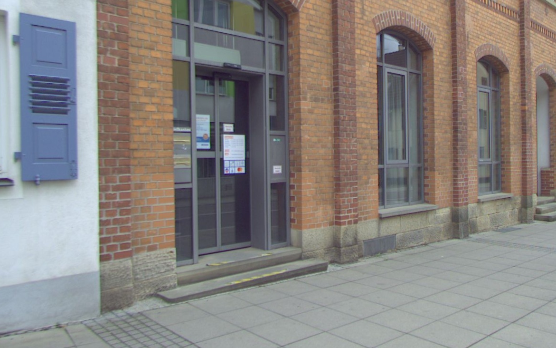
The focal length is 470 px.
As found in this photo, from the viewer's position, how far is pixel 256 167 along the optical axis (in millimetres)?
6489

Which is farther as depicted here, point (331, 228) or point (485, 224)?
point (485, 224)

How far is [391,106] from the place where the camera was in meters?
8.78

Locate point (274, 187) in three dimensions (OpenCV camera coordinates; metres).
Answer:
(-0.03, 0.18, 6.60)

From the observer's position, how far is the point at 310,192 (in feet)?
21.3

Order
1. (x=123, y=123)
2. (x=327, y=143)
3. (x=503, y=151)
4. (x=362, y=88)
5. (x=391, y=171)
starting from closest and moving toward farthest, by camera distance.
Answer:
(x=123, y=123)
(x=327, y=143)
(x=362, y=88)
(x=391, y=171)
(x=503, y=151)

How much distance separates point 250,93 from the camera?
6540mm

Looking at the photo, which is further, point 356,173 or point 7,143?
point 356,173

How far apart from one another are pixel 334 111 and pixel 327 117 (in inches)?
6.7

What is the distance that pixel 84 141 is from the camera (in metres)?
4.35

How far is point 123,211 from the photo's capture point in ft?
15.3

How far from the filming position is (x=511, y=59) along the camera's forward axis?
35.6 feet

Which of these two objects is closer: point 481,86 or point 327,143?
point 327,143

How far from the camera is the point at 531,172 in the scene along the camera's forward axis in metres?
11.4

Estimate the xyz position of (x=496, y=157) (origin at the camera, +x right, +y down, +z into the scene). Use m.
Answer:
(5.37, -0.38, 11.21)

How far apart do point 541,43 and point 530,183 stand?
3645 millimetres

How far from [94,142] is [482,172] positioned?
943 centimetres

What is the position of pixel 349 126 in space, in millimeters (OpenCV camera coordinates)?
(1064, -676, 6848)

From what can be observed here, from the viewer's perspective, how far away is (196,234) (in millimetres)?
7646

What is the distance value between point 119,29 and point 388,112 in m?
5.40

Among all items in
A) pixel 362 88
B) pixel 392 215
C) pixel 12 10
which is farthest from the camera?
pixel 392 215

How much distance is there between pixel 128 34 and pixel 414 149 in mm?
5972

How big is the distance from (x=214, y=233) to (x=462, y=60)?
226 inches
